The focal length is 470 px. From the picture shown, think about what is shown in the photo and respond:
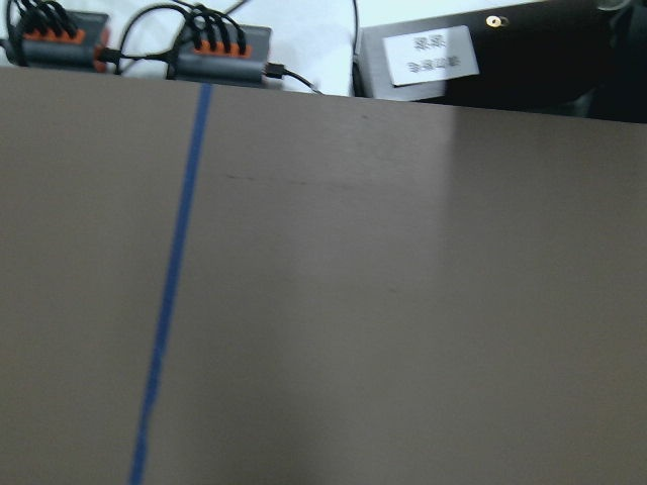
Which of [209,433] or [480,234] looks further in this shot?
[480,234]

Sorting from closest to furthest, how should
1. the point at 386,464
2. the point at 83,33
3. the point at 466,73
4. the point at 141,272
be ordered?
the point at 386,464 → the point at 141,272 → the point at 466,73 → the point at 83,33

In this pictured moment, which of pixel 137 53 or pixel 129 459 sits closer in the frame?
pixel 129 459

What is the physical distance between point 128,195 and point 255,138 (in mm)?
112

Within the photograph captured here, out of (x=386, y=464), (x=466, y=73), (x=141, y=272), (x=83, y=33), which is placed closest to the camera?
(x=386, y=464)

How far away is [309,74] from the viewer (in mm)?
484

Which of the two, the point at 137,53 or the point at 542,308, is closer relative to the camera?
the point at 542,308

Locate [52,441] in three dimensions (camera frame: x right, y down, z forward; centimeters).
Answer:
(-20.4, 15.0, 34.8)

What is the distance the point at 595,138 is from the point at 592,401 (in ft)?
0.686

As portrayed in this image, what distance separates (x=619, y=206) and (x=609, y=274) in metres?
0.056

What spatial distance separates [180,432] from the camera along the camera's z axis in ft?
1.143

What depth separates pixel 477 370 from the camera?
1.167 ft

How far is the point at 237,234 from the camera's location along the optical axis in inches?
14.66

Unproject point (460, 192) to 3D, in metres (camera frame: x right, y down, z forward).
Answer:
(0.109, -0.039, 0.377)

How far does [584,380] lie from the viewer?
355mm

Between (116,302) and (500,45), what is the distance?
1.295 ft

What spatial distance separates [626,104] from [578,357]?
23.2 cm

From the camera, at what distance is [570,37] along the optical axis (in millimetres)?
420

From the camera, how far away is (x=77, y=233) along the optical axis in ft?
1.223

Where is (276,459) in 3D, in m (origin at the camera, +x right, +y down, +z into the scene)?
(-0.036, 0.161, 0.345)

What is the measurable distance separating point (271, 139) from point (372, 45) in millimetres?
133

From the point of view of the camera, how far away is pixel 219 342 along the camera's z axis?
1.178 feet

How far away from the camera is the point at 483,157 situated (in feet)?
1.252
